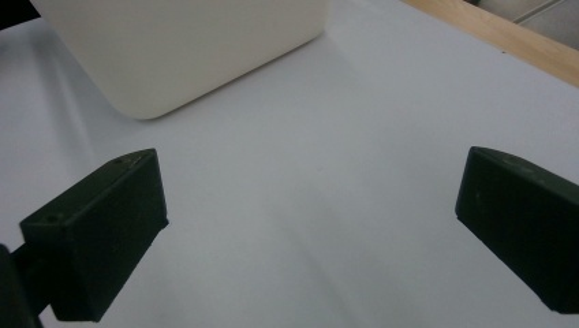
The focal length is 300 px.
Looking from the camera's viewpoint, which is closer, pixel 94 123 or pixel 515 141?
pixel 515 141

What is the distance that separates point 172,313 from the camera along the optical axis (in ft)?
0.59

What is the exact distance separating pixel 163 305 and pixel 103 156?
0.476ft

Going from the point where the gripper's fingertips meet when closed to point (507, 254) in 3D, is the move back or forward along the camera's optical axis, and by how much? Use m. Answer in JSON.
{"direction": "back", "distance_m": 0.038}

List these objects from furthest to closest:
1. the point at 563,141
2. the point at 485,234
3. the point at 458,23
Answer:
the point at 458,23 > the point at 563,141 > the point at 485,234

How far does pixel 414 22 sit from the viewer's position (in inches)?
13.81

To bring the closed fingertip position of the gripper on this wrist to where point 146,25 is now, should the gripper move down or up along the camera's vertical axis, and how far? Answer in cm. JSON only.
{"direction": "up", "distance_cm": 10.6}

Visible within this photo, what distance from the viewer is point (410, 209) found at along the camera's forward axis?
0.21 m

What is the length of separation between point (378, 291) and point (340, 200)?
67 mm

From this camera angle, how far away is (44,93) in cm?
31.0

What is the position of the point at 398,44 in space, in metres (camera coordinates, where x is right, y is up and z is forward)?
(0.122, 0.134, 0.327)

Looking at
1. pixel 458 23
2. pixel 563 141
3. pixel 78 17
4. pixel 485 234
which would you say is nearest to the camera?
pixel 485 234

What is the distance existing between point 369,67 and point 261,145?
14.6 centimetres

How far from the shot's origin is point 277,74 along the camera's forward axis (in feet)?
1.01

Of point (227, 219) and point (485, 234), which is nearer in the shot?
point (485, 234)

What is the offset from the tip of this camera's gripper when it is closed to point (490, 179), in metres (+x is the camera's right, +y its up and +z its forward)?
(0.045, 0.004, -0.034)

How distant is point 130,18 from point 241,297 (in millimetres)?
197

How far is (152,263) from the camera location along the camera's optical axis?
199 mm

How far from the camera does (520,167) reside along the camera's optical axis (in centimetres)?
7.4

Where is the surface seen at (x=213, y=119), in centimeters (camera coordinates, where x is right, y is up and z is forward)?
(-6.9, 4.2, 27.4)

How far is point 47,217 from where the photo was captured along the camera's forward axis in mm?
56

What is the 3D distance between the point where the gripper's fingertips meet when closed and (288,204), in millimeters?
110

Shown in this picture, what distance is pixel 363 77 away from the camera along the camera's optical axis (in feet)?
0.98

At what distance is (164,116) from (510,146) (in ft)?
0.99

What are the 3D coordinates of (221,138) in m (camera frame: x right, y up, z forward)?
(-0.058, 0.023, 0.260)

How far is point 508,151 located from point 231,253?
23.0 cm

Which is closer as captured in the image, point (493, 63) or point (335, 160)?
point (335, 160)
